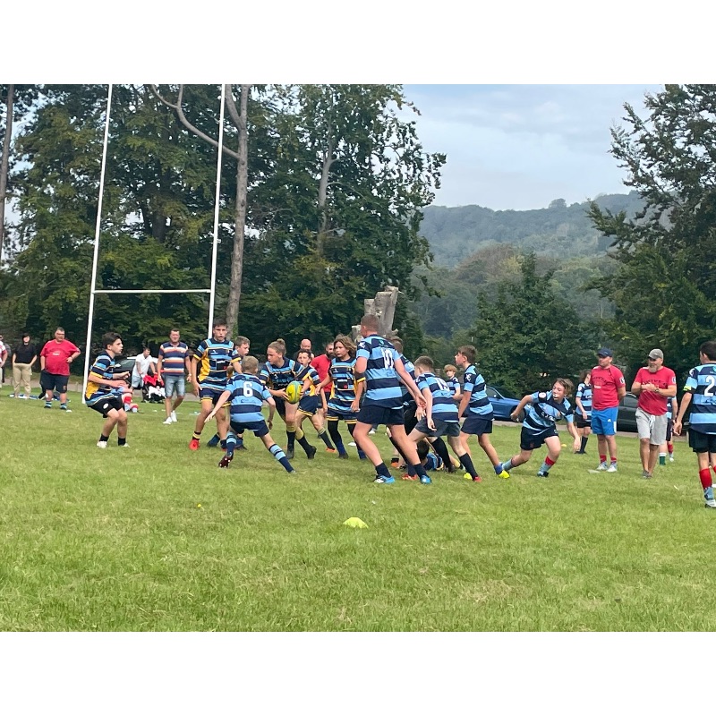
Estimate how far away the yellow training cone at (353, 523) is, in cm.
778.1
